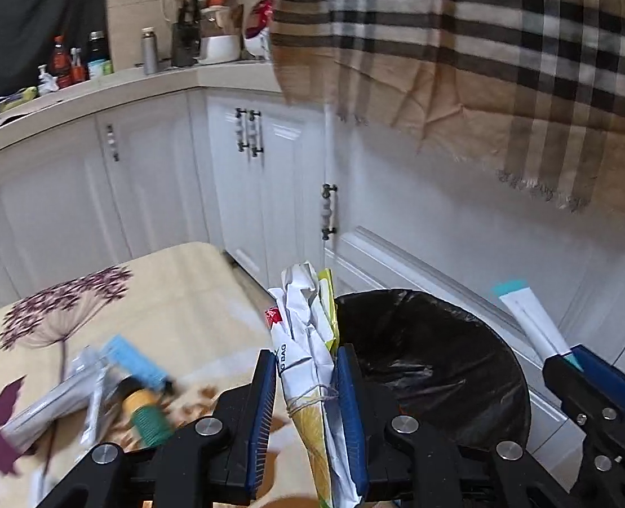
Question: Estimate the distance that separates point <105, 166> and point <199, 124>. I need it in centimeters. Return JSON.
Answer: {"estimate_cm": 32.6}

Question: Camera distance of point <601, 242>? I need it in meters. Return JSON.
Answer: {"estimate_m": 0.288}

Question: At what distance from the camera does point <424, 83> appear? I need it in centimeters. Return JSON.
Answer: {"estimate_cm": 34.5}

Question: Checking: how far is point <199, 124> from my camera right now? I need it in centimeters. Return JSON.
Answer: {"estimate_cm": 101.4}

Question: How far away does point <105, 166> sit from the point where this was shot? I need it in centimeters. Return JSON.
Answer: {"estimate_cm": 88.3}

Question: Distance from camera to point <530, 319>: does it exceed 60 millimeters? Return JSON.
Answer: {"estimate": true}

